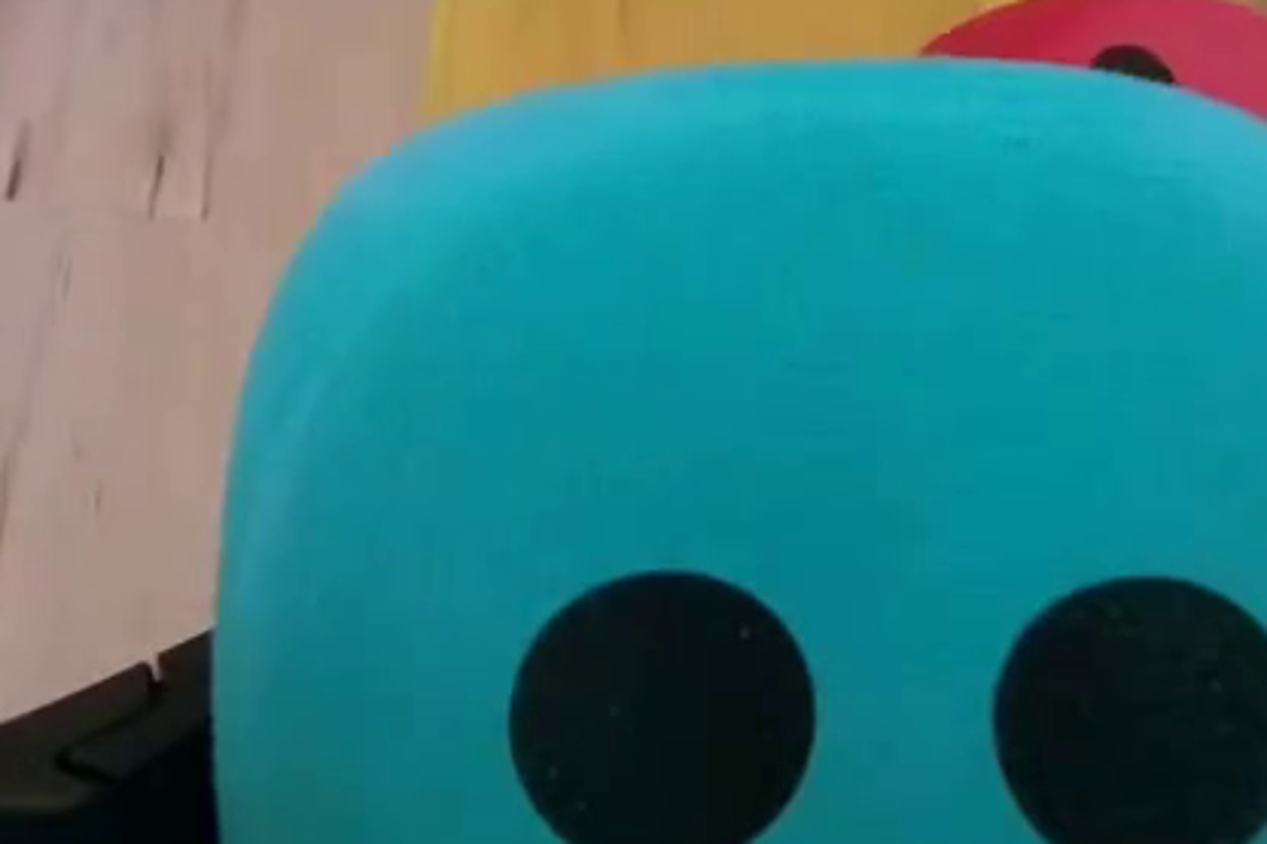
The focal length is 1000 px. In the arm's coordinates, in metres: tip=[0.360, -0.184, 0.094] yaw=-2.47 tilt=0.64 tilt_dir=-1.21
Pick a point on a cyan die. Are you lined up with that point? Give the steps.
Cyan die: pixel (860, 501)
Spot straight below the gripper: (807, 582)
Gap right in the picture ≈ -0.014 m (measured in the arm's xy plane; from this camera angle, the point appears right of the landing spot)
Gap up in the picture ≈ 0.000 m
Picture right, in the arm's axes = (cos(yaw), sin(yaw)) = (cos(-2.47), sin(-2.47)) = (-0.783, -0.622)
Picture up, in the arm's axes = (-sin(yaw), cos(yaw)) = (0.622, -0.783)
Move = gap right × picture right + gap up × picture up = -0.014 × (-0.783, -0.622) + 0.000 × (0.622, -0.783) = (0.011, 0.009) m
Target = tip + move = (0.360, -0.184) + (0.011, 0.009) = (0.371, -0.175) m
Distance to move = √(0.011² + 0.009²) = 0.014 m
Lined up (within 0.02 m)? 0.014 < 0.02, so yes
